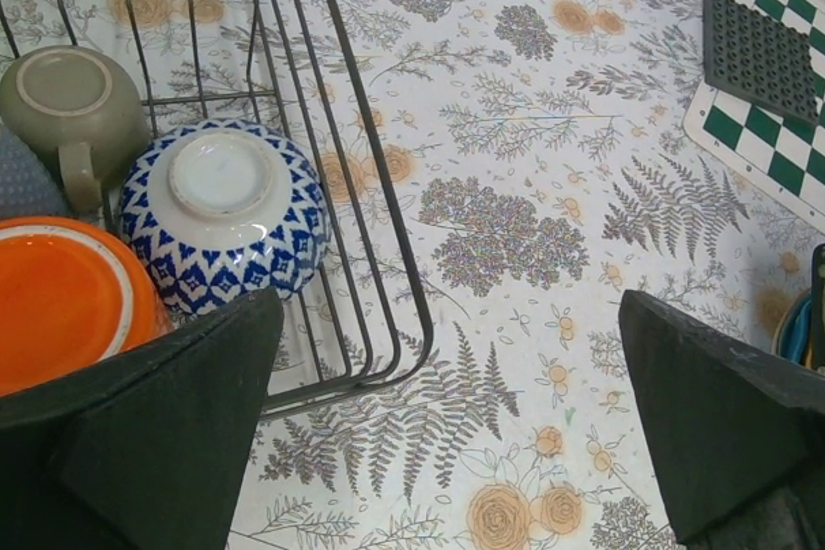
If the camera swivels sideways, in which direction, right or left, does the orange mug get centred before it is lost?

left

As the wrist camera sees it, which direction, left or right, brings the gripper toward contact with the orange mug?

left

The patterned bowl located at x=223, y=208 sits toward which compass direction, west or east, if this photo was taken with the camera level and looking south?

east

